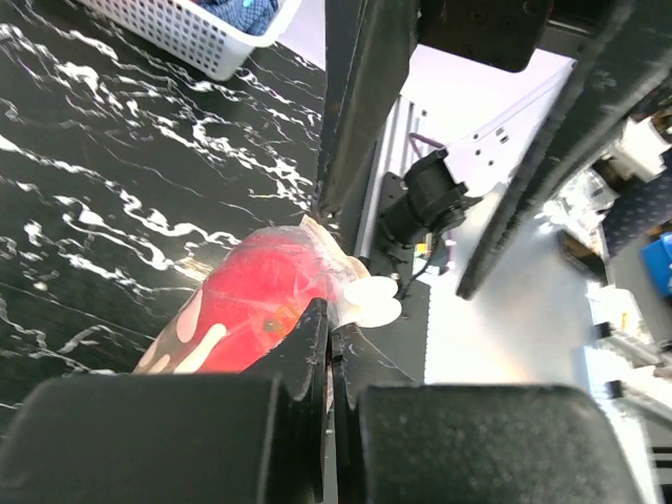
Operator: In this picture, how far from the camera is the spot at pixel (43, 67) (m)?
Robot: ~0.442 m.
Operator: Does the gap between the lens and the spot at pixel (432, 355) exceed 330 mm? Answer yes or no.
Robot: Yes.
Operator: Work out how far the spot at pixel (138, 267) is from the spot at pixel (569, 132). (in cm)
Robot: ~40.1 cm.
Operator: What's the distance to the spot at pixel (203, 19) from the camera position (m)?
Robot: ~0.455 m.
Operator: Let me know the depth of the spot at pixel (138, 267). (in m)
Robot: ~0.402 m.
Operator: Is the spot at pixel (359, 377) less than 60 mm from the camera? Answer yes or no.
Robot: No.
